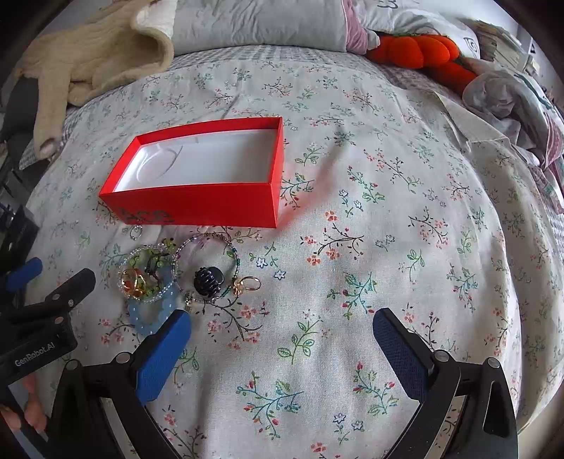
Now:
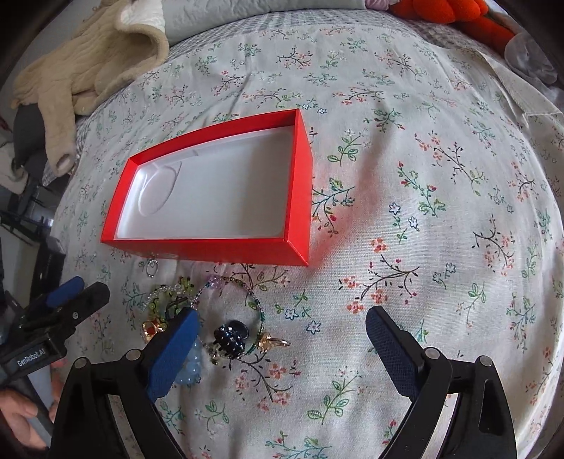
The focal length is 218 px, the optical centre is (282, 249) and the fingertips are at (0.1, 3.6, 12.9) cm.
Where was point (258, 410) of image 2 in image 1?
[229, 350]
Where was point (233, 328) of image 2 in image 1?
[211, 272]
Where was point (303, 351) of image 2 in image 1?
[271, 293]
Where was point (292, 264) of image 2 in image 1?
[263, 227]
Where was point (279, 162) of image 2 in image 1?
[262, 154]
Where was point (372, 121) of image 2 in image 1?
[331, 139]
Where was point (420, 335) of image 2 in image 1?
[370, 284]
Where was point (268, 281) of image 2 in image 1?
[244, 236]
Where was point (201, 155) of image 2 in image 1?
[200, 143]
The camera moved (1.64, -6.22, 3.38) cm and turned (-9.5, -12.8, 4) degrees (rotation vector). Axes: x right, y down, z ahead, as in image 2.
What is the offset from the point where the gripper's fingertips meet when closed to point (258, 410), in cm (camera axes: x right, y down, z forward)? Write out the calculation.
Same point in image 1: (229, 350)
Lens distortion: too large to triangulate
Estimated depth: about 12.1 cm
Right of the camera: about -1.7 cm
Down from the camera: about 11.3 cm
Offset = (right, down, depth) - fingertips = (-1.7, 11.3, 12.1) - (0.1, 3.6, 12.9) = (-1.8, 7.7, -0.8) cm
Between the fingers? no
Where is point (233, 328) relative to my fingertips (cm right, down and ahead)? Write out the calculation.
Same point in image 1: (211, 272)
Lens distortion: small
Corrected for the turn = (211, 272) rotated by (9.5, 12.8, -4) degrees = (263, 238)
Parallax in y = 238 - 328 = -90 px
Pixels from centre = 238 - 249 = -11 px
Depth = (focal length * move down - pixels from centre * move ahead) / parallax = (218 * (-6.22) - (-11) * 3.38) / (-90) = (-1355.96 - (-37.18)) / (-90) = -1318.78 / (-90) = 14.7 cm
Right of the camera: about -3.6 cm
Down from the camera: about 5.7 cm
Offset = (right, down, depth) - fingertips = (-3.6, 5.7, 14.7) - (0.1, 3.6, 12.9) = (-3.7, 2.1, 1.8) cm
Between the fingers? no
